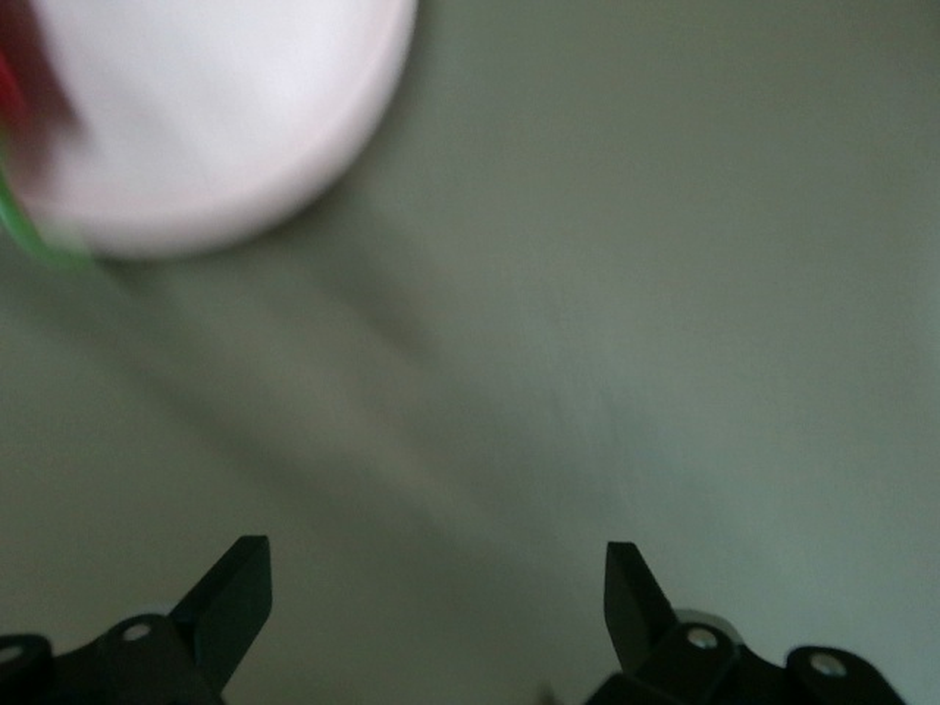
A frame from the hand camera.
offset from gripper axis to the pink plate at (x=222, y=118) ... left 8 centimetres, up 15 centimetres
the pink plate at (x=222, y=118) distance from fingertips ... 18 centimetres
